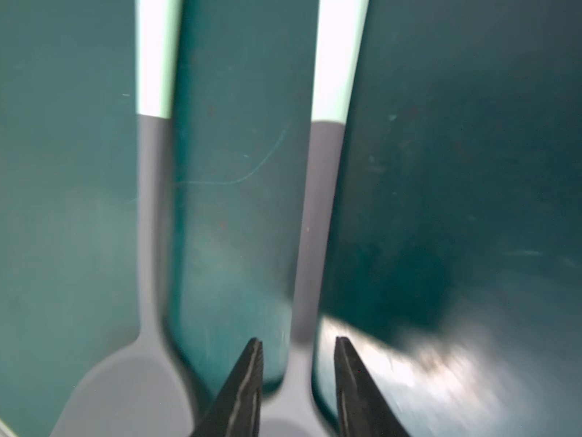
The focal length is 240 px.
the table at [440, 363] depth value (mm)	93
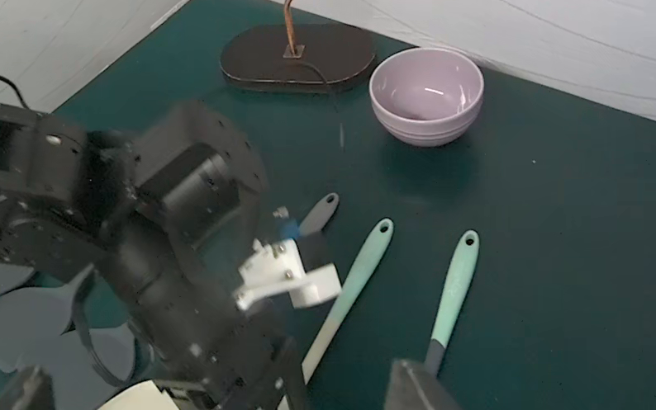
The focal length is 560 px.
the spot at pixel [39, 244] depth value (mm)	305
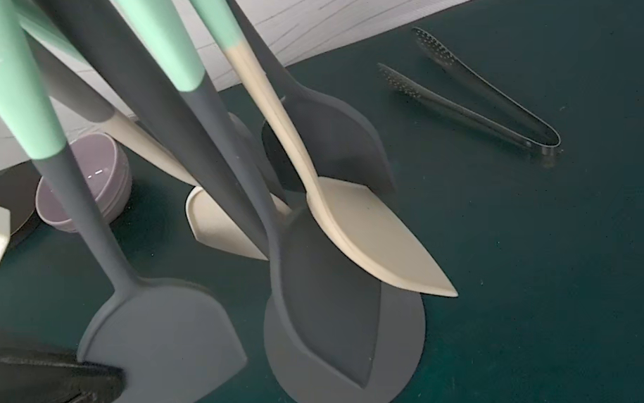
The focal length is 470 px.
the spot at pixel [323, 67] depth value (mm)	570
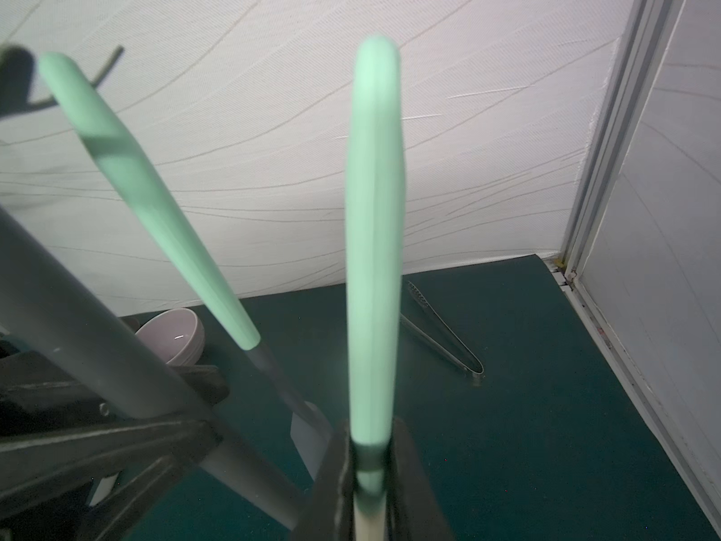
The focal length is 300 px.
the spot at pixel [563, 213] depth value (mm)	484
